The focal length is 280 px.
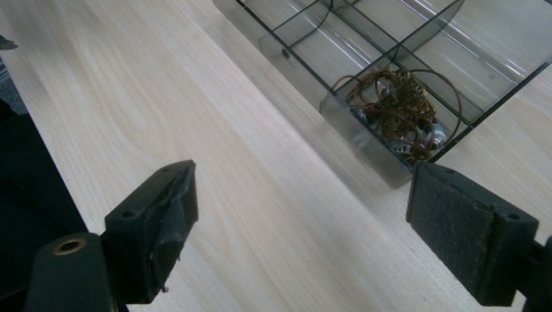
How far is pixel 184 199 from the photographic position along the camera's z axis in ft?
0.281

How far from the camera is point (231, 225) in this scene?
167 millimetres

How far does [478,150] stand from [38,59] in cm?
32.7

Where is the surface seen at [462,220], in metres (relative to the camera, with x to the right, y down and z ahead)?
(0.049, 0.017, 0.073)

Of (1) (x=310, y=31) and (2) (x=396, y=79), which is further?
(1) (x=310, y=31)

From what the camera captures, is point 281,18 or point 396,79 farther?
point 281,18

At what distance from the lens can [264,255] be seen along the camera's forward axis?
0.159 metres

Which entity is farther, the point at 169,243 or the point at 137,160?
the point at 137,160

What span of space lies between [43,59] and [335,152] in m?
0.242

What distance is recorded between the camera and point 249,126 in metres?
0.187

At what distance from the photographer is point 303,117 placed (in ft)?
0.606

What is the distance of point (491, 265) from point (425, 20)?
0.190 meters

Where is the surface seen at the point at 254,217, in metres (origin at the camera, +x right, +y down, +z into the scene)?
(-0.012, 0.037, 0.167)

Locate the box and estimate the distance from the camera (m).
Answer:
[306,39], 0.204 m

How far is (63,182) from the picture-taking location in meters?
0.224

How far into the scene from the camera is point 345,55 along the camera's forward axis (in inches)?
7.72

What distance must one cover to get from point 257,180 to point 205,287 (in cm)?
6.7

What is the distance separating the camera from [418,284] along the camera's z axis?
0.147 metres
